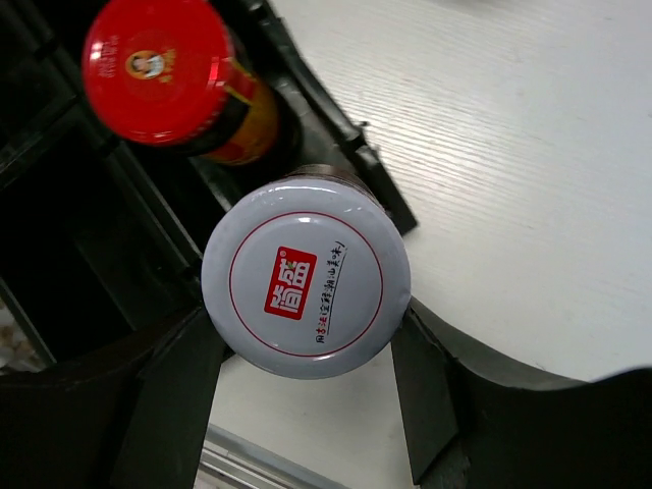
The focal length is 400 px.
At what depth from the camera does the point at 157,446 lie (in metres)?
0.085

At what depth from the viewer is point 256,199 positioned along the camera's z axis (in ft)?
0.369

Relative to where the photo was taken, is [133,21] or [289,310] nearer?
[289,310]

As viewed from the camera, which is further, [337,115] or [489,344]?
[489,344]

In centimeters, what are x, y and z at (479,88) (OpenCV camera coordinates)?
(10.4, -11.1, 27.1)

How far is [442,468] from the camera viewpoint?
0.271 feet

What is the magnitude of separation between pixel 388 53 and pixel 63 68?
0.207m

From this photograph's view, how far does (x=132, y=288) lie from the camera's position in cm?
32.1

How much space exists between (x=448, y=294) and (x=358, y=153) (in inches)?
5.11

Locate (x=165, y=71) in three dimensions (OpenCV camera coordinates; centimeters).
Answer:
(-6.6, -7.4, 16.3)

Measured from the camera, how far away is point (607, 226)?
263mm

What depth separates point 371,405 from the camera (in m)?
0.297

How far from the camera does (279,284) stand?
11.5 cm

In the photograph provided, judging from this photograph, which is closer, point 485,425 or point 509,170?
point 485,425

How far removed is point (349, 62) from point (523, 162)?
139 millimetres

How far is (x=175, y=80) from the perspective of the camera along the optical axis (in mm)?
162

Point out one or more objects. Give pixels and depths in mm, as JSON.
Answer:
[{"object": "red-lidded jar", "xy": [158, 66], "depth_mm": 163}, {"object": "table", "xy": [509, 153], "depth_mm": 270}, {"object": "tray", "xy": [373, 175], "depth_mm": 215}]

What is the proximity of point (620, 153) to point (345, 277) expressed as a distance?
9.74 inches
